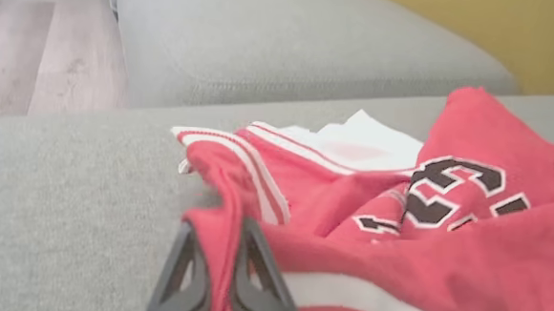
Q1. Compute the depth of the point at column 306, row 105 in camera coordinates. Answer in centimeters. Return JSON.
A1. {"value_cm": 46.3}

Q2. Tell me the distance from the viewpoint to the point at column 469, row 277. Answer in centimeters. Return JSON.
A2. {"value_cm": 22.1}

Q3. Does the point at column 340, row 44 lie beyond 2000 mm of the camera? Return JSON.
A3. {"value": false}

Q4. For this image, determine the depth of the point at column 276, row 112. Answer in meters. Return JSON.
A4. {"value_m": 0.434}

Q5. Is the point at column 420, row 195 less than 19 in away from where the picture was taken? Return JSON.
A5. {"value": true}

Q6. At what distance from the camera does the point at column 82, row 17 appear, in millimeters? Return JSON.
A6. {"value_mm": 1918}

